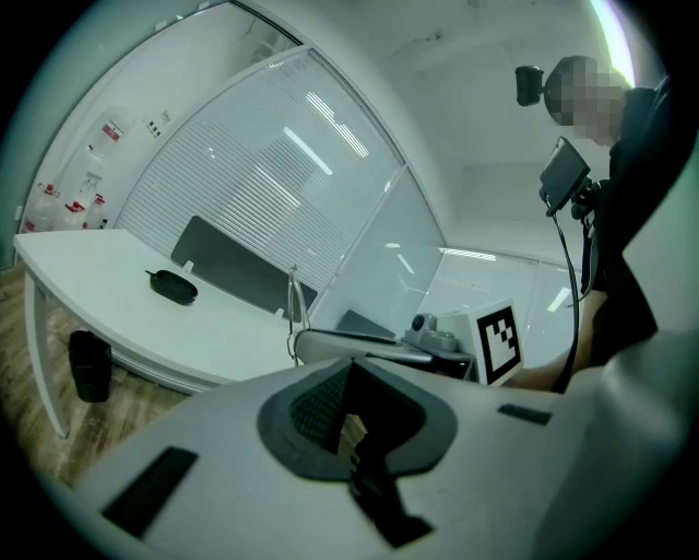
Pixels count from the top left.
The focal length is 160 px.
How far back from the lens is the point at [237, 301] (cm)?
around 71.9cm
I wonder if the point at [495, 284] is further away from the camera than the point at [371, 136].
yes
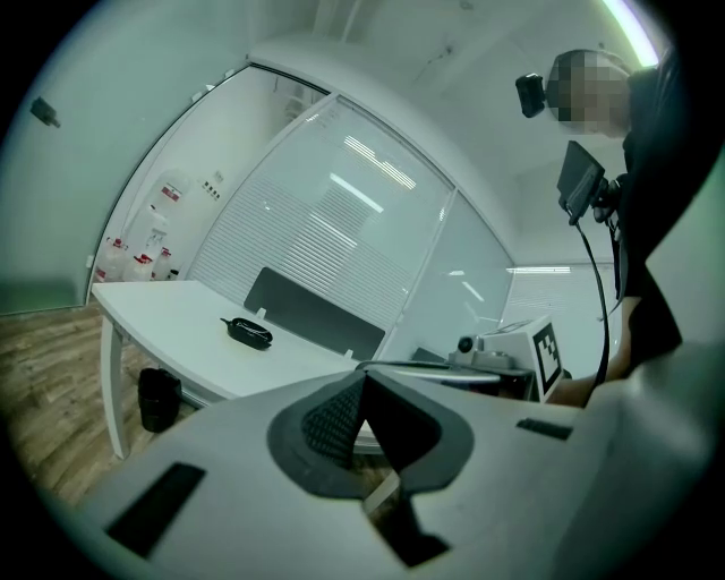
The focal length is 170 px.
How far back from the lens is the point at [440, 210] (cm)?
around 123.1cm
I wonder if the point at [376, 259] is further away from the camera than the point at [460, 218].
no
